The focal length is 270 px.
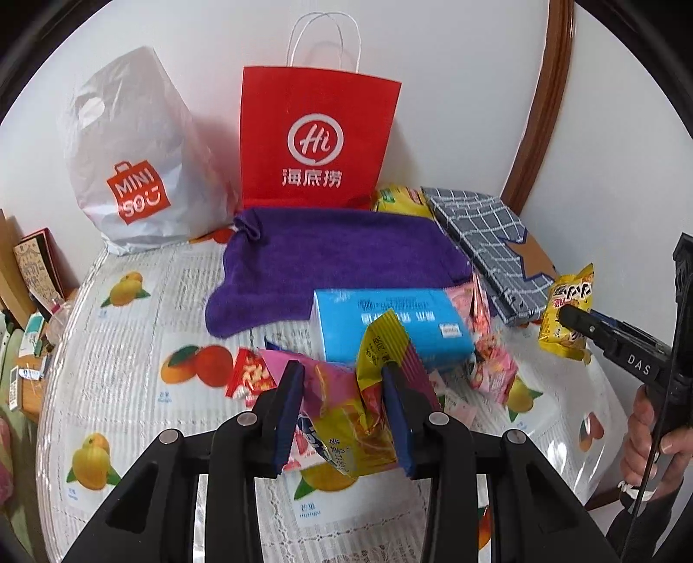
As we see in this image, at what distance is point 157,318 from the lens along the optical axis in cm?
26.8

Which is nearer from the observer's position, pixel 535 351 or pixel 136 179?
pixel 136 179

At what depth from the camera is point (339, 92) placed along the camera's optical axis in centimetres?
29.1

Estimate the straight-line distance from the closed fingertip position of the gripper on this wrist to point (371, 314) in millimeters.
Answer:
122

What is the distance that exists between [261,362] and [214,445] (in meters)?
0.182

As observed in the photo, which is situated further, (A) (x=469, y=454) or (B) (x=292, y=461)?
(B) (x=292, y=461)

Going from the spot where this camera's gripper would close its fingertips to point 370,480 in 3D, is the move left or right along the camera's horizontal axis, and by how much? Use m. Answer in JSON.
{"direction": "right", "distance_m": 0.025}

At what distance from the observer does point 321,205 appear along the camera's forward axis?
428mm

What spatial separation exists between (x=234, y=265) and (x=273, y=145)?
0.638ft

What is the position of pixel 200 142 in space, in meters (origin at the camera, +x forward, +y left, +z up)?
(0.307, 0.213, 0.237)

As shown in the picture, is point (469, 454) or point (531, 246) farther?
point (531, 246)

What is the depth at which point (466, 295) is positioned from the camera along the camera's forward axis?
310 millimetres

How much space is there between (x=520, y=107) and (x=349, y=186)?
0.550 m

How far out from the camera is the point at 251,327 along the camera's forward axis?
285 mm

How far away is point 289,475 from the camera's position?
0.611ft

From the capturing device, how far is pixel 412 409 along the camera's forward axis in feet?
0.271

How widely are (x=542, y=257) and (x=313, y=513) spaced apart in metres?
0.612

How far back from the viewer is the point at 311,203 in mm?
425

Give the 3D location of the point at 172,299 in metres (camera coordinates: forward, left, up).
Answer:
(0.292, 0.217, 0.001)

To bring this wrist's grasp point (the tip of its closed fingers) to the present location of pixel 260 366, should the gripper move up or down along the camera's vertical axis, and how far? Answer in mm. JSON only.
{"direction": "down", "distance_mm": 27}

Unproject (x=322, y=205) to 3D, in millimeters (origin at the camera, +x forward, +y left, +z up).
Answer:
(430, 33, 160)

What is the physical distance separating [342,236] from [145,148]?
1.098 feet

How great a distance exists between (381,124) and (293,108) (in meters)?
0.135

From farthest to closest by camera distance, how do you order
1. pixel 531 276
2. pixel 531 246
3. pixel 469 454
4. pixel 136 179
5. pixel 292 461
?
pixel 531 246, pixel 531 276, pixel 136 179, pixel 292 461, pixel 469 454

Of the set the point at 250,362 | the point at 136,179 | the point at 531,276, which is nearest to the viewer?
the point at 250,362

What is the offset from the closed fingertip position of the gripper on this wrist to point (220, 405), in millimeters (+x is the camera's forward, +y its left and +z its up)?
(89, 115, -64)

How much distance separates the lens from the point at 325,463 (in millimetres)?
199
